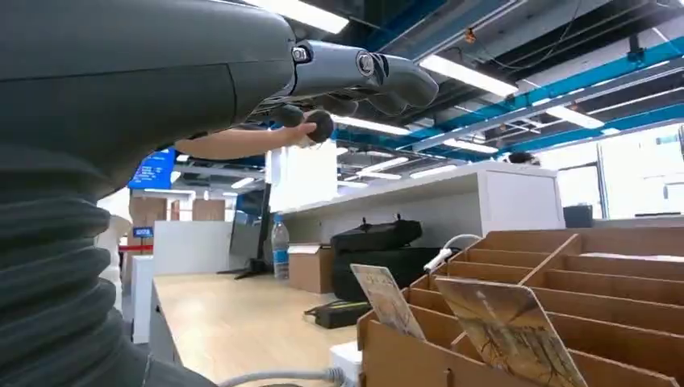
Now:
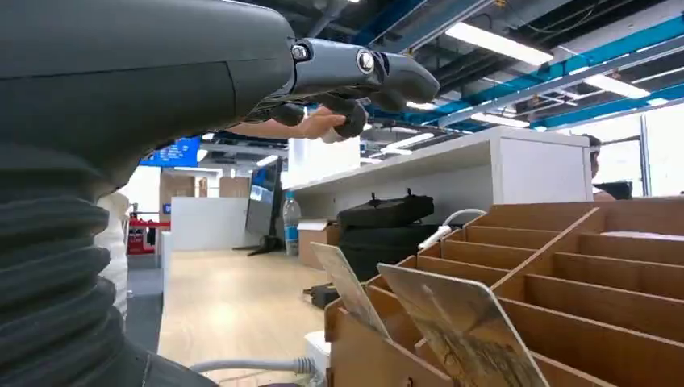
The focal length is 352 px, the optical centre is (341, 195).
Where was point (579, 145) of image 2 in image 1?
[550, 176]
